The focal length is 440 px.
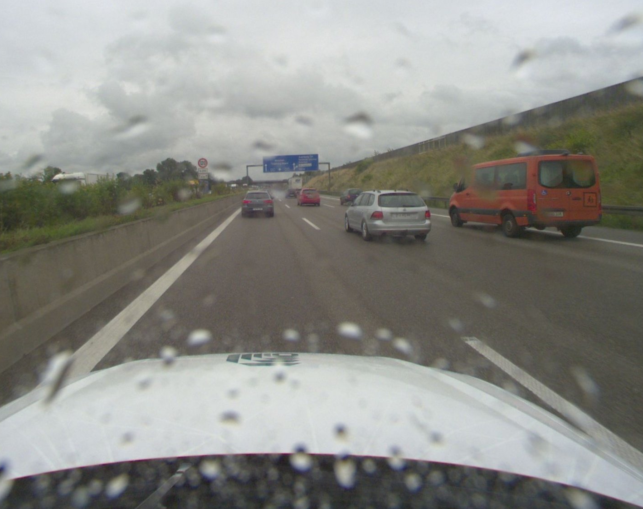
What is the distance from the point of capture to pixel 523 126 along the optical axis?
44.7 meters

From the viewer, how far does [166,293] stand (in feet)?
20.7

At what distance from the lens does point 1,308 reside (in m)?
3.61

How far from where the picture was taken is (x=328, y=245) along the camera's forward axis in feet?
38.2

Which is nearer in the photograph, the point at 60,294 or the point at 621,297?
the point at 60,294

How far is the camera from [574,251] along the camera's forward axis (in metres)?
10.9

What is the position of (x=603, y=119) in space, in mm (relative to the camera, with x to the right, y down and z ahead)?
(18963, -9352, 32374)

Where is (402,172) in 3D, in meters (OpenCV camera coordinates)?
(11.52, -12.22, 66.77)

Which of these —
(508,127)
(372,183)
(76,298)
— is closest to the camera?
(76,298)

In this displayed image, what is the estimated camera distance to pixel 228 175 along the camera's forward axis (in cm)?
3278

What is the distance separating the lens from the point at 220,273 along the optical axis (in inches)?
312

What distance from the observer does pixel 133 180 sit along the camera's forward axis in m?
15.5

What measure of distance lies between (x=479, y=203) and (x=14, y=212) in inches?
541

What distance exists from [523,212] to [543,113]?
110 feet

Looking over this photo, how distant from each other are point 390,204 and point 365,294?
200 inches

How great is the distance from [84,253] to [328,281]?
12.2 feet

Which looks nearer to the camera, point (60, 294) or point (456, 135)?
point (60, 294)

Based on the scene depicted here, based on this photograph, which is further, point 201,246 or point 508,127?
point 508,127

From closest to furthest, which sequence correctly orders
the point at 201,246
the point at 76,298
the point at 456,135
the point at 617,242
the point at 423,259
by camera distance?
the point at 76,298
the point at 423,259
the point at 201,246
the point at 617,242
the point at 456,135

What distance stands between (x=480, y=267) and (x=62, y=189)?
28.5ft

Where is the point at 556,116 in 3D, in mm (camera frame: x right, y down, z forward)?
(19826, -11874, 40037)

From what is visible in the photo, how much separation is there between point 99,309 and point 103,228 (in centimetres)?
171

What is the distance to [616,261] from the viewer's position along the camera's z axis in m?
9.61
